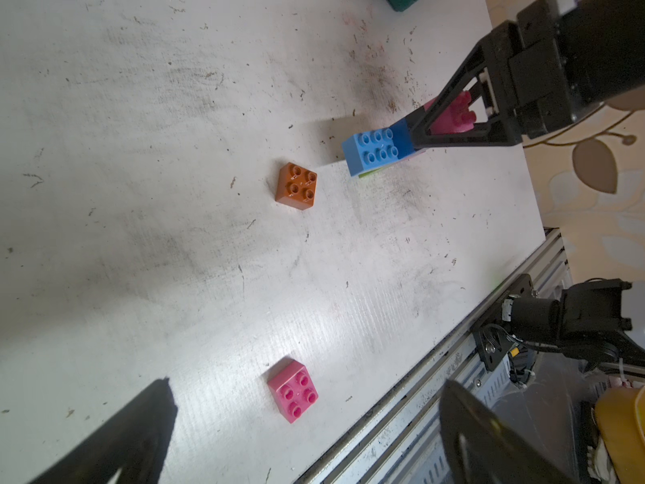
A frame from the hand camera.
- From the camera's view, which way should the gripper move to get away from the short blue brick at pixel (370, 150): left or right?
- left
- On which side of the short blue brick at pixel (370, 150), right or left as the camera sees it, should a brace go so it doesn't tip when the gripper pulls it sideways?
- left
